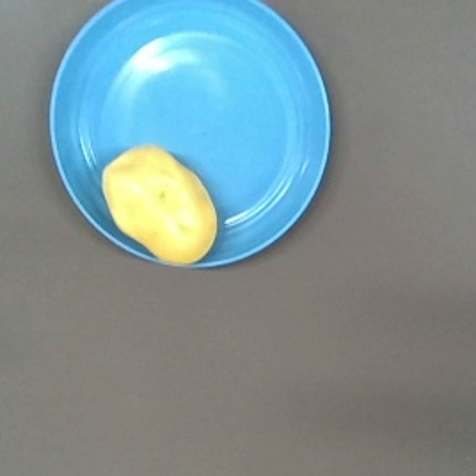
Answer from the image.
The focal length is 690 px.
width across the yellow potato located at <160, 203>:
62 millimeters
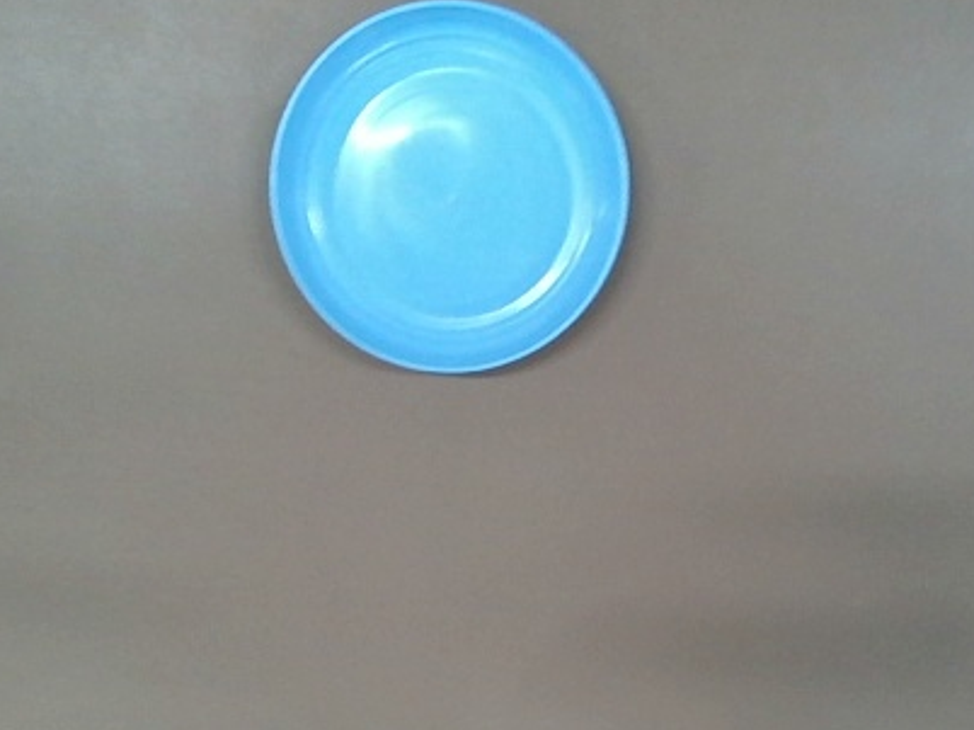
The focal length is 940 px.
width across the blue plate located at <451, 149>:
198 millimeters
